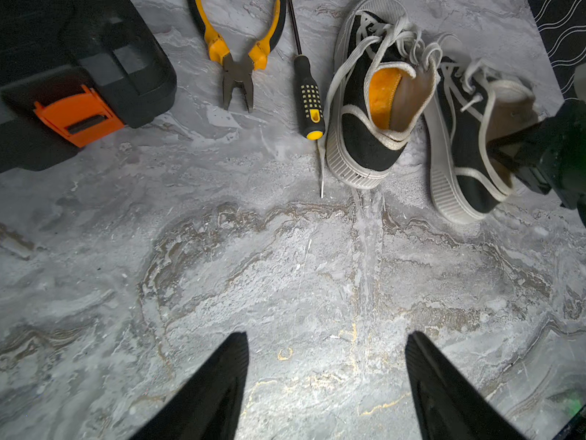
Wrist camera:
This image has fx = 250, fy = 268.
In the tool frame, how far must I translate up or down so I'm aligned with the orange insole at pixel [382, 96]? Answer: 67 mm up.
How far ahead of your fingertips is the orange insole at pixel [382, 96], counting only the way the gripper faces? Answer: 258 mm.
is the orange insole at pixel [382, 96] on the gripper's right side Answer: Yes.
